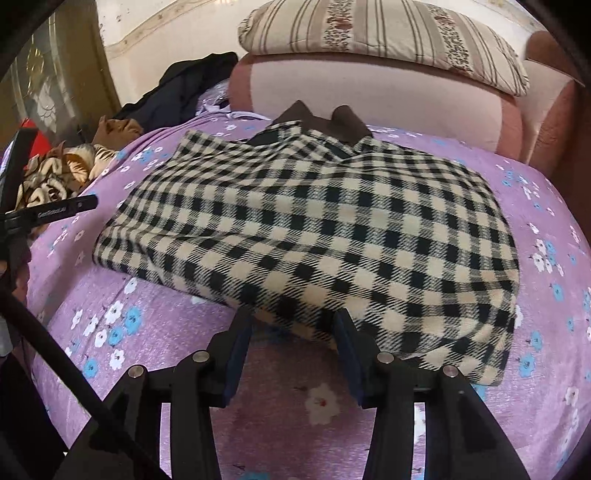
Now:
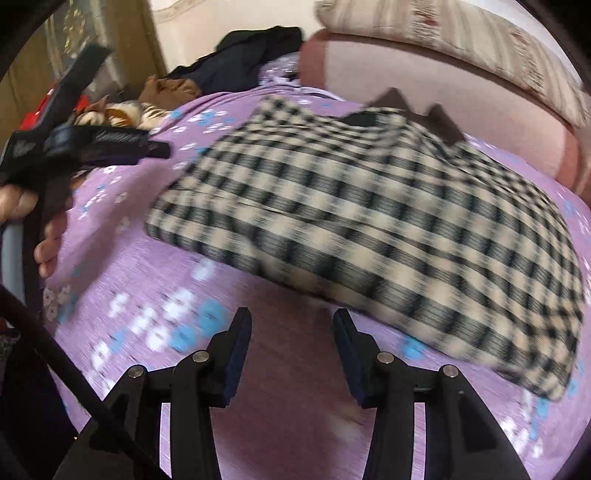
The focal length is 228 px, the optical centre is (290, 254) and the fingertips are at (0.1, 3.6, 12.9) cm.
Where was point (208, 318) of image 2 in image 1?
[131, 320]
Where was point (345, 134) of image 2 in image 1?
[243, 156]
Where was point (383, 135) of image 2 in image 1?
[276, 149]
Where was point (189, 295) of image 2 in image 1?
[121, 305]
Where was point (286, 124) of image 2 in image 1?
[198, 156]
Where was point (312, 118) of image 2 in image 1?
[222, 145]
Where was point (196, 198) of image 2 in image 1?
[121, 232]
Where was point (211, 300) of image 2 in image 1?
[134, 307]
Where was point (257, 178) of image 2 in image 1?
[162, 209]
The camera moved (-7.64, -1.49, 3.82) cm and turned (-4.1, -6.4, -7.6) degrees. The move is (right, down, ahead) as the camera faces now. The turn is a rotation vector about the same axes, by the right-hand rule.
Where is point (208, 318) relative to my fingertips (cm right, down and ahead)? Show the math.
Match in image 1: (131, 320)
Lens distortion: too large to triangulate
Depth ≈ 14.1 cm
Right of the camera ≈ -5.5 cm
Down from the camera ≈ 4.3 cm
Offset = (right, down, depth) − fingertips = (-5.5, 4.3, 14.1) − (0.1, 3.6, 12.9) = (-5.6, 0.7, 1.2) cm
Would the fingertips close on that exact spot? no
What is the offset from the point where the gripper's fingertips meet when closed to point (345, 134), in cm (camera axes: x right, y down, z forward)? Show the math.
Match in image 1: (243, 156)
Lens distortion: too large to triangulate
Depth ≈ 23.7 cm
Right of the camera ≈ 6.5 cm
Down from the camera ≈ -14.2 cm
Offset = (right, down, depth) − fingertips = (6.5, -14.2, 23.7) − (0.1, 3.6, 12.9) = (6.4, -17.8, 10.8) cm
Would the fingertips close on that exact spot? no
